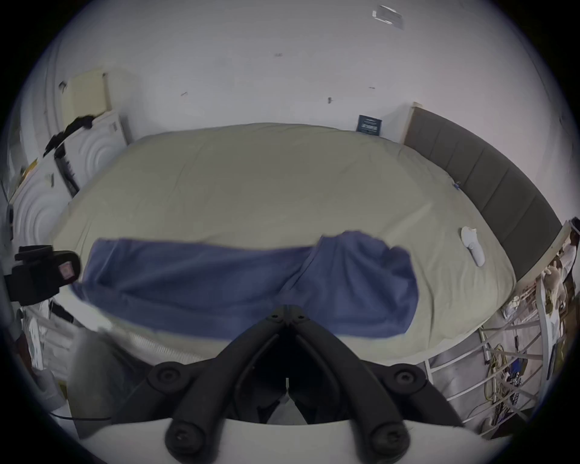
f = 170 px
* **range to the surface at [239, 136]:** 695 millimeters
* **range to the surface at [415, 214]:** 387 millimeters
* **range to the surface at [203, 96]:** 794 millimeters
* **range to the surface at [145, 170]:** 480 millimeters
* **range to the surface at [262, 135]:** 702 millimeters
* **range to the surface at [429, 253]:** 307 millimeters
